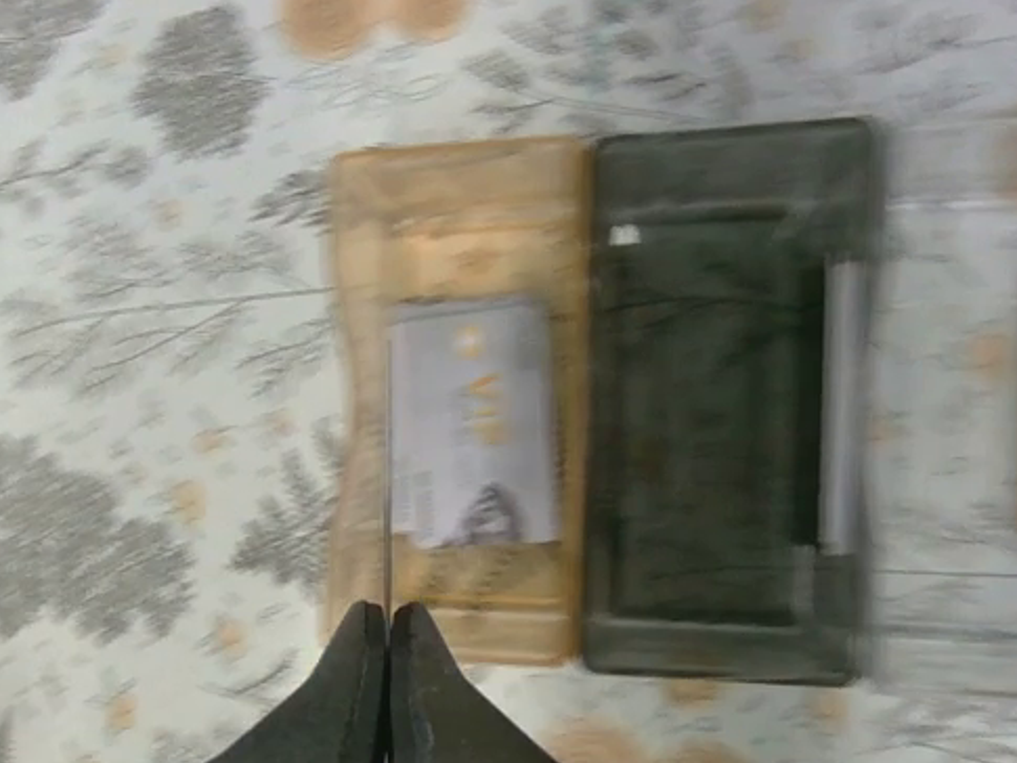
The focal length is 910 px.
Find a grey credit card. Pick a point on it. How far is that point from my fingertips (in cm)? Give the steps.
Where the fingertips would meet: at (389, 616), depth ≈ 14.9 cm
Grey credit card: at (474, 451), depth ≈ 33.5 cm
Ahead = object depth - fingertip depth = 33.5 - 14.9 = 18.6 cm
Right of the fingertips ≈ 3.0 cm
Down from the fingertips ≈ -3.8 cm
Straight-line distance = √(ahead² + right² + down²) = √(18.6² + 3.0² + (-3.8)²) = 19.2 cm
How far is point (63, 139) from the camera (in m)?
0.385
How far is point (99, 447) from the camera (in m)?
0.387
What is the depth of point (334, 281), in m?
0.357
